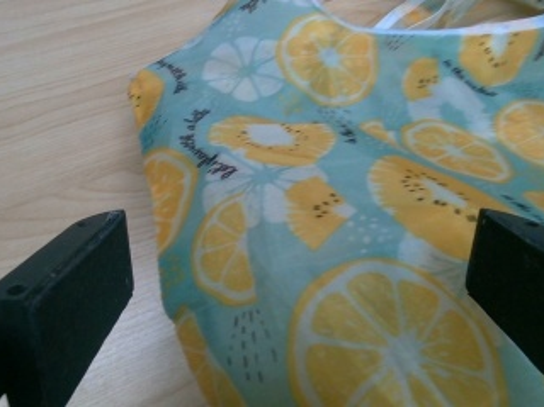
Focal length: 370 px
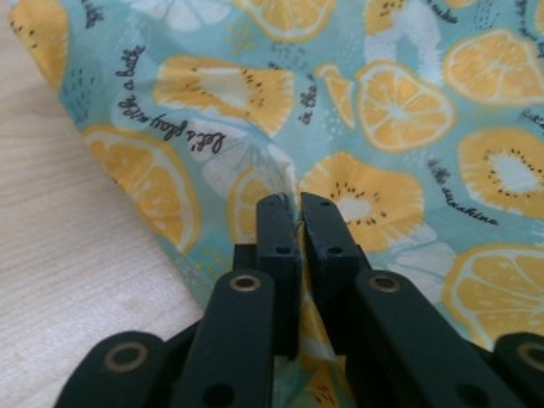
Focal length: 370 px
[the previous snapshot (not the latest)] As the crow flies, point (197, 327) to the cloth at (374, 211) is 6 cm.
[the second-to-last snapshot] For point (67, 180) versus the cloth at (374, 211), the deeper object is point (67, 180).
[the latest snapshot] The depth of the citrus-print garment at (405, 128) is 18 cm.
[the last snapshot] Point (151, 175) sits 13 cm from the camera.
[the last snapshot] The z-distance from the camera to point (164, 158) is 13 cm.
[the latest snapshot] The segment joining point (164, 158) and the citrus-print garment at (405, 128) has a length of 12 cm.
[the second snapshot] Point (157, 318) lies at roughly 14 cm from the camera.
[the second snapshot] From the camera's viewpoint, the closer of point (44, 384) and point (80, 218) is point (44, 384).
